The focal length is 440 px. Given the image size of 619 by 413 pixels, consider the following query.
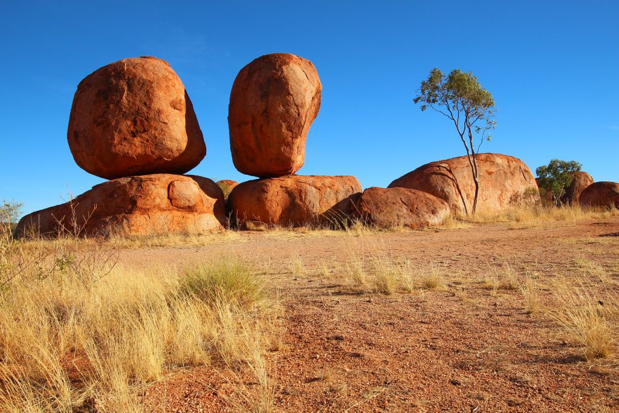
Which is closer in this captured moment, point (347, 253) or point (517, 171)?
point (347, 253)

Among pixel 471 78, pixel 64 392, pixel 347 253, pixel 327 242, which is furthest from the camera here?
pixel 471 78

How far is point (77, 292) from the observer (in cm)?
421

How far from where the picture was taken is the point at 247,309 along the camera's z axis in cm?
394

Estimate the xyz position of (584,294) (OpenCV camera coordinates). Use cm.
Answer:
(248, 79, 399)

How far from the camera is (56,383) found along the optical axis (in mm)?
2668

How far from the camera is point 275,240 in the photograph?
10.6 m

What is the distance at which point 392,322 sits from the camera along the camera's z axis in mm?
3555

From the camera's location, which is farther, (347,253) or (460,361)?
(347,253)

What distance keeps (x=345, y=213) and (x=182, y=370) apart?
11074mm

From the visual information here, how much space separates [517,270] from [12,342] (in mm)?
5233

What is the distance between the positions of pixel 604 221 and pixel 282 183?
31.0ft

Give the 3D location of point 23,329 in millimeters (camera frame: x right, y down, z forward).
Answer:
(-2042, 877, 3174)

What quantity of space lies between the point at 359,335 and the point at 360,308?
765 millimetres

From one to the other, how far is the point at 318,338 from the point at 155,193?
9.29 metres

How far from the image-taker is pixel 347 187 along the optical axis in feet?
47.0

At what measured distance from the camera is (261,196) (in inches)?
523

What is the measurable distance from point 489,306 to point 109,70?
1189 cm

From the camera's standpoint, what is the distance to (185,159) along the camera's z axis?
42.7ft

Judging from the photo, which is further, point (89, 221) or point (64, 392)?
point (89, 221)

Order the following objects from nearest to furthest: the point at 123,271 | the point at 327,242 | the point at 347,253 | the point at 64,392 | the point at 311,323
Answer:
1. the point at 64,392
2. the point at 311,323
3. the point at 123,271
4. the point at 347,253
5. the point at 327,242

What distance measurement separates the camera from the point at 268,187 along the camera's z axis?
43.8 ft

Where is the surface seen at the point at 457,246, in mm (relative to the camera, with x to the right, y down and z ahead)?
(2816, 757, 8422)
